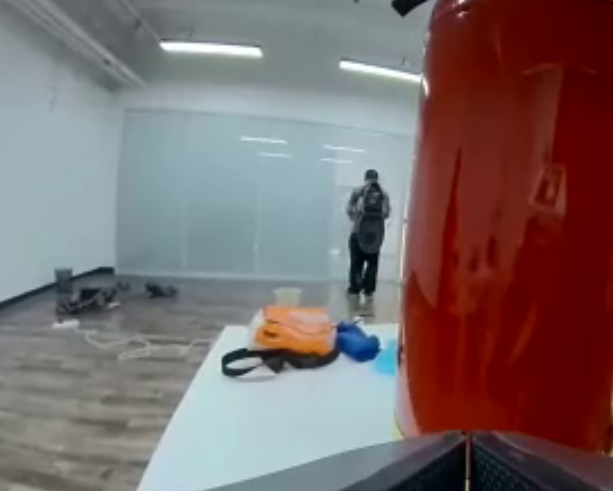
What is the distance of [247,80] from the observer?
5.106 m

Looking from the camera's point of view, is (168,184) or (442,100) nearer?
(442,100)

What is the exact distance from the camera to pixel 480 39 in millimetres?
117

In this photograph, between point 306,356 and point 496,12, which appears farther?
point 306,356

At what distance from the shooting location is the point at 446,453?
0.085 metres

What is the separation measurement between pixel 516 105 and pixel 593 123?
0.031 metres

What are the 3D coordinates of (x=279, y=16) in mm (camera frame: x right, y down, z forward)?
(-568, -2989, 4408)

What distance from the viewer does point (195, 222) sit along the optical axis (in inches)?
204.92

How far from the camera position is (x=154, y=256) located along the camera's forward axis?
5218mm

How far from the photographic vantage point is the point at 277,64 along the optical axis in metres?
5.096

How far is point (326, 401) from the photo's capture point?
538 millimetres

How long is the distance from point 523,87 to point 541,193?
0.043m

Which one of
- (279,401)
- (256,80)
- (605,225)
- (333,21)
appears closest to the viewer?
(605,225)

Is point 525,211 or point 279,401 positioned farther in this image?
point 279,401

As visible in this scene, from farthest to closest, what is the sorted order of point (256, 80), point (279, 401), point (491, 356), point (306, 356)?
point (256, 80) → point (306, 356) → point (279, 401) → point (491, 356)

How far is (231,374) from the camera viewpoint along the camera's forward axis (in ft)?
2.064

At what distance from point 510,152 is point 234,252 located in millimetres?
5248

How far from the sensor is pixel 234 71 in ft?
16.732

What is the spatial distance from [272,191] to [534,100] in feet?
17.002

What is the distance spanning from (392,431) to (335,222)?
4856 millimetres

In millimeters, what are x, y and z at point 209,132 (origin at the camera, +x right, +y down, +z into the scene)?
(-1429, -1571, 5144)

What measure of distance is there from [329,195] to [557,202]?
16.992 feet

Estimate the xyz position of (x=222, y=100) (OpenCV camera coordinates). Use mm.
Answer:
(-1283, -2033, 5119)
